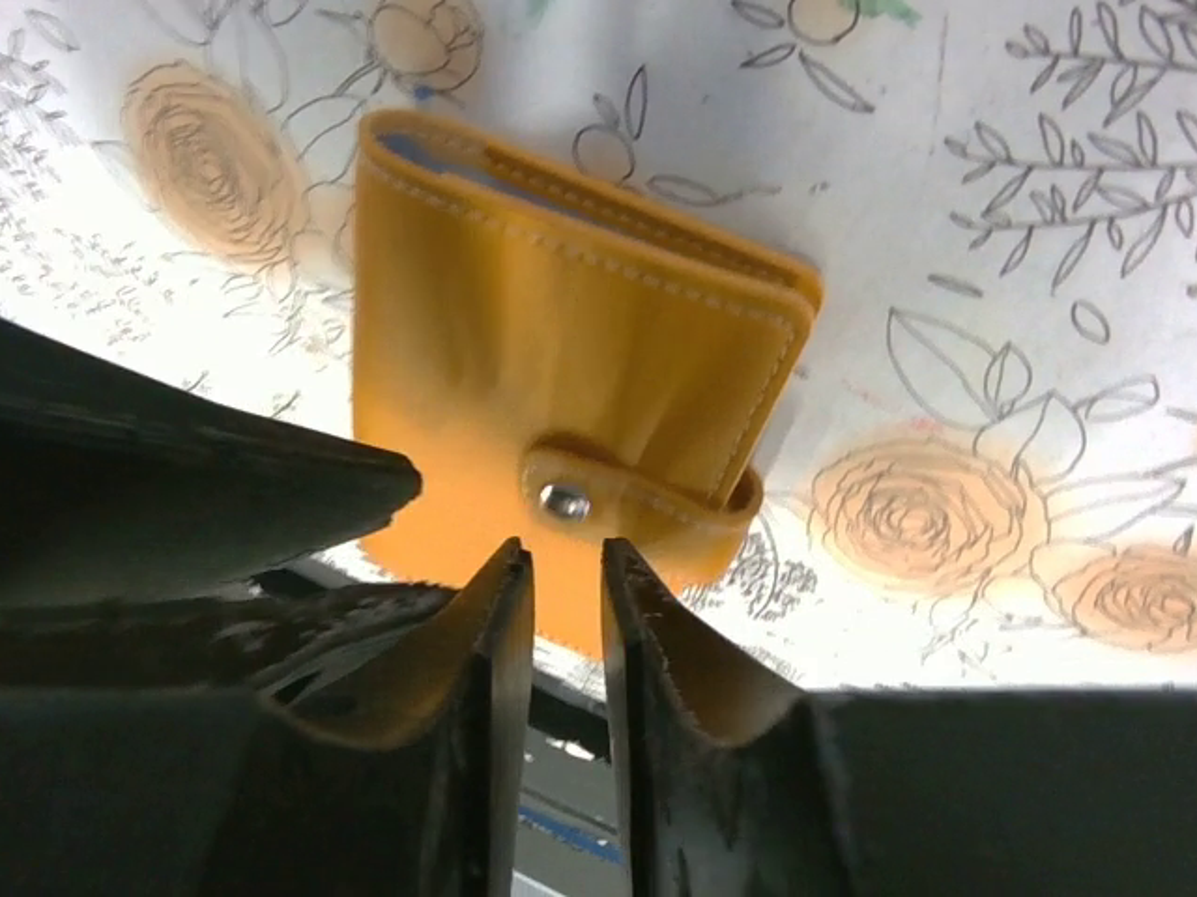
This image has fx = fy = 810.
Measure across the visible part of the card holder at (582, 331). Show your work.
Real size ≈ 7.7 cm
Edges: (357, 325), (759, 481)
Size in the image = √((759 - 357)² + (481 - 325)²) = 431 px
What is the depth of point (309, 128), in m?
0.14
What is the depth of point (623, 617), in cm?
11.2
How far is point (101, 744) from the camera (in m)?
0.03
